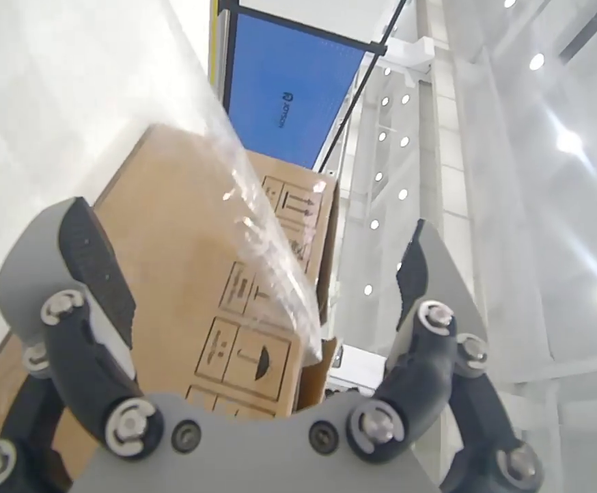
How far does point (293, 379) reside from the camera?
194 mm

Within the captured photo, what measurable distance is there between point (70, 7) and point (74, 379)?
0.525ft

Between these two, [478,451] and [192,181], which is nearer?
[478,451]

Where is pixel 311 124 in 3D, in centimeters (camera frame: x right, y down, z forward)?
(12.0, -106.7, 279.4)

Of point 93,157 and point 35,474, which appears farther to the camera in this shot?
point 93,157

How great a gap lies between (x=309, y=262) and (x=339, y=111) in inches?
107.33

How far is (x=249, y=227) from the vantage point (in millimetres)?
228

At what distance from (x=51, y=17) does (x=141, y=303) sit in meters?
0.153

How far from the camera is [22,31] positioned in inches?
4.10

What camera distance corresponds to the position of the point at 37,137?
135 millimetres

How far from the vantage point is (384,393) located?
7.6 centimetres

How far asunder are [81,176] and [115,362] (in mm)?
157

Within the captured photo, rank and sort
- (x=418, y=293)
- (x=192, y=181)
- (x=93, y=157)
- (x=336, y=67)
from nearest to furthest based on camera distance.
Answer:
1. (x=418, y=293)
2. (x=93, y=157)
3. (x=192, y=181)
4. (x=336, y=67)

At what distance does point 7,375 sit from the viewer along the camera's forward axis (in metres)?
0.155

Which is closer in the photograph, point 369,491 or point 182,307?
point 369,491

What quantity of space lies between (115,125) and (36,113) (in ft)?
0.240

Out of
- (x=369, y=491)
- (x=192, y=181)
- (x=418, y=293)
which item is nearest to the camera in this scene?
(x=369, y=491)

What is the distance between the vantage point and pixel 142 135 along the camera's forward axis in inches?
9.53

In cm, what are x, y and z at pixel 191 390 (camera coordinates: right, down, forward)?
(-5.7, 7.7, 17.6)

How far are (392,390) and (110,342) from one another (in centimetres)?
6.7

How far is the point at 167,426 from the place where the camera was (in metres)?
0.063

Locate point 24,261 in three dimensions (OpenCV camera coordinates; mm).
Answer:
(-71, 5, 76)

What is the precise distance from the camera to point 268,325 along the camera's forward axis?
20.3 centimetres
